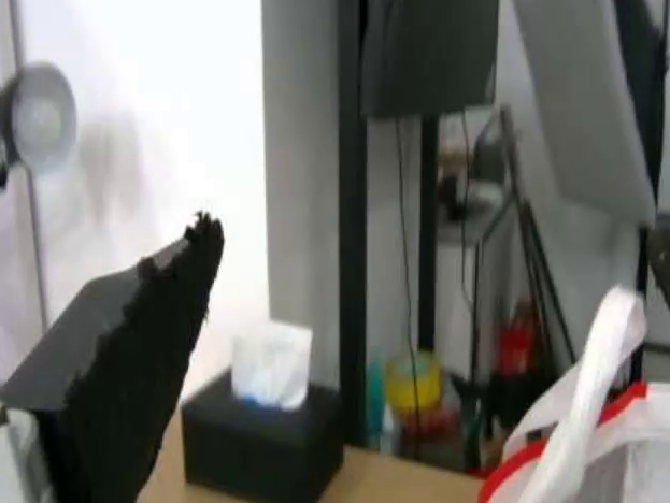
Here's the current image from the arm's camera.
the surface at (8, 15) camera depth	104.7 cm
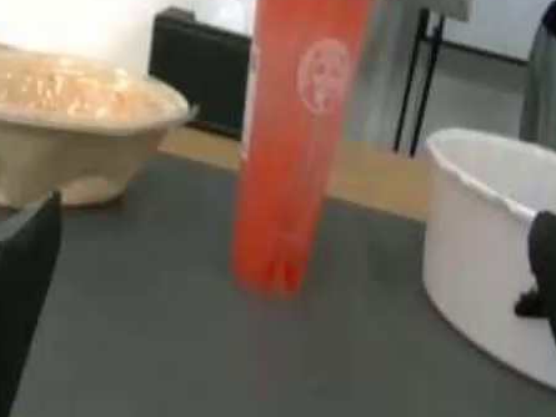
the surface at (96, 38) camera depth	91.1 cm
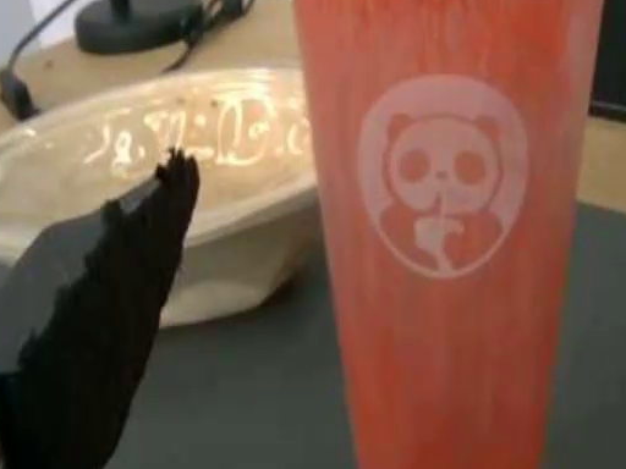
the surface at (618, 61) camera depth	41.6 cm
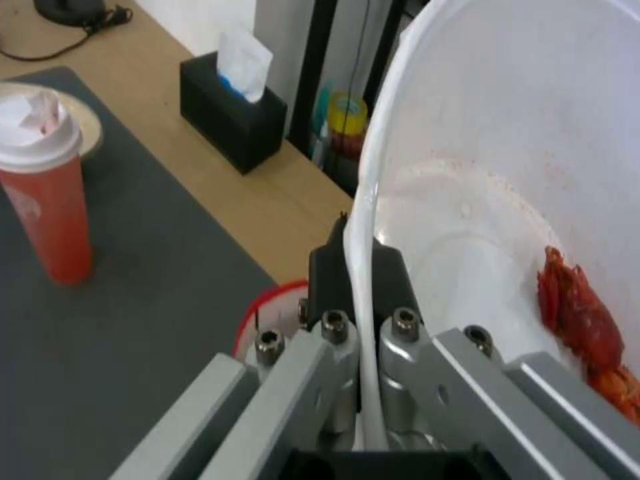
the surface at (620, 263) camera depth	18.1 cm
